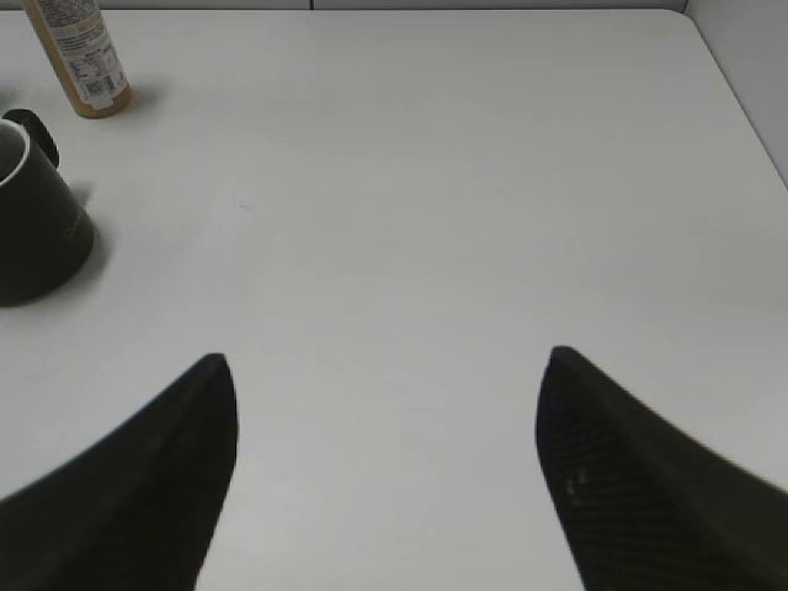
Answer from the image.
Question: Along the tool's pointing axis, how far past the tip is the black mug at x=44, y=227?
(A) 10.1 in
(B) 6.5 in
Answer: A

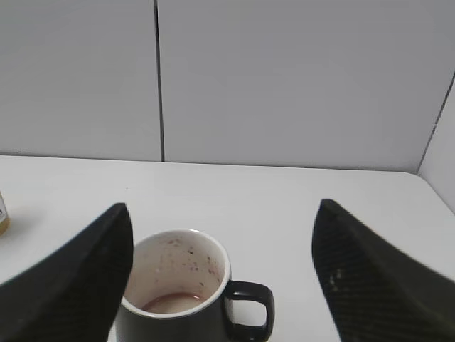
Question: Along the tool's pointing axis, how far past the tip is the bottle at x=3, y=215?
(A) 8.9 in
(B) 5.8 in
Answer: A

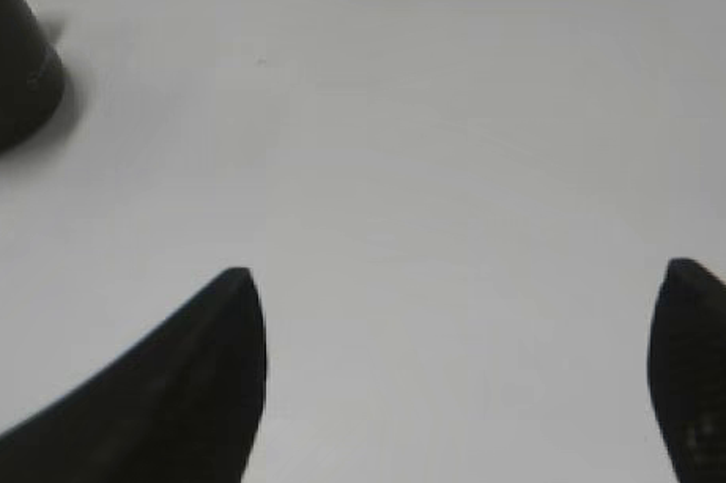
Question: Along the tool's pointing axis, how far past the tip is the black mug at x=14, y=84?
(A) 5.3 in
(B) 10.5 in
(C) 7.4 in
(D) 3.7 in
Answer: B

